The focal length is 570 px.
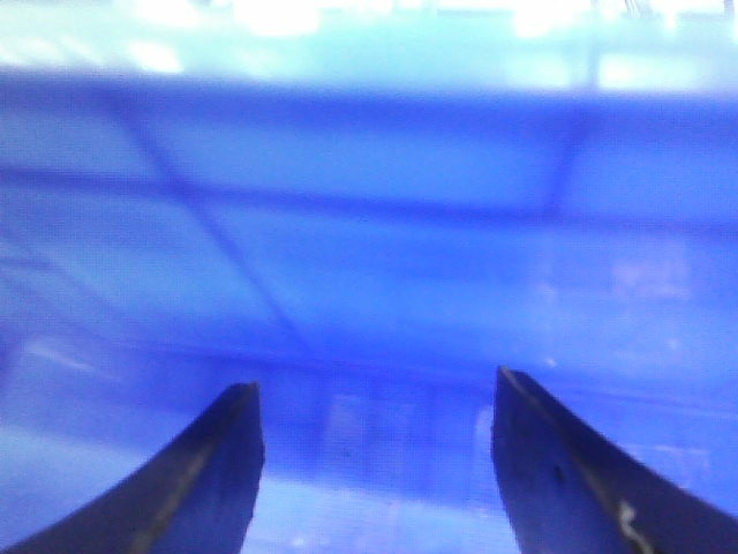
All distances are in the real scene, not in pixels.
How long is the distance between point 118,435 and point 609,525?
0.674ft

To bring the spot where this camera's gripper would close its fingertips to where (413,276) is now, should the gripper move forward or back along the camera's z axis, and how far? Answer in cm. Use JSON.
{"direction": "forward", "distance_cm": 1.8}

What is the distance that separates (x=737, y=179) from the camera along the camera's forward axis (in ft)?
0.285

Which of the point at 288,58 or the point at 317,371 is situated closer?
the point at 288,58

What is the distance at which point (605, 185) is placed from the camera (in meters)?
0.092

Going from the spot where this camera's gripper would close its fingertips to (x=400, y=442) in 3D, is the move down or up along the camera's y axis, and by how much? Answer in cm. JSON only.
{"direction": "down", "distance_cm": 3.4}

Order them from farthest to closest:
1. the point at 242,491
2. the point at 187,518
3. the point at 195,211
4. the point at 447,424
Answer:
the point at 447,424 → the point at 195,211 → the point at 242,491 → the point at 187,518

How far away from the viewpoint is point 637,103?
0.251ft

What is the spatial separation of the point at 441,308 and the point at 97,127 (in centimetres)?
9.2

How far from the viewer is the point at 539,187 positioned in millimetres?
96

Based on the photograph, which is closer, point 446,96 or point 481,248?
point 446,96

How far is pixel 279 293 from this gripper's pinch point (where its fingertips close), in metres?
0.055

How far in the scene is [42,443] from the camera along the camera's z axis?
22.5 cm

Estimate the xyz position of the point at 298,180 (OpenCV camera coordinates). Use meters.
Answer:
(-0.012, -0.015, 0.104)

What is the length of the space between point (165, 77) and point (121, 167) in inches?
1.21

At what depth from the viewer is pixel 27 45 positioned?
89 mm

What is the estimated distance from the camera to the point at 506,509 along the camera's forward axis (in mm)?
109

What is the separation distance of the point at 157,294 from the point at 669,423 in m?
0.181

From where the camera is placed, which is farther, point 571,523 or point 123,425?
point 123,425

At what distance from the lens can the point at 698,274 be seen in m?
0.114

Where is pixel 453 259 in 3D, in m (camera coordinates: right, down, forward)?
(0.019, -0.001, 0.123)

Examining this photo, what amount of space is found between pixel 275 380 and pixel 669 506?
174 mm

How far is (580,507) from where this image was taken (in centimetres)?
7.4

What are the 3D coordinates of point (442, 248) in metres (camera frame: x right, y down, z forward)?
(0.016, -0.003, 0.120)

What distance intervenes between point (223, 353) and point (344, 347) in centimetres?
5.9

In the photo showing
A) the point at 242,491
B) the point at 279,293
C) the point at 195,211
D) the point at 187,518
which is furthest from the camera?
the point at 279,293

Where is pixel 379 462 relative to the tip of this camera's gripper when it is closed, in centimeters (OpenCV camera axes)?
(0.2, 4.1, 9.4)
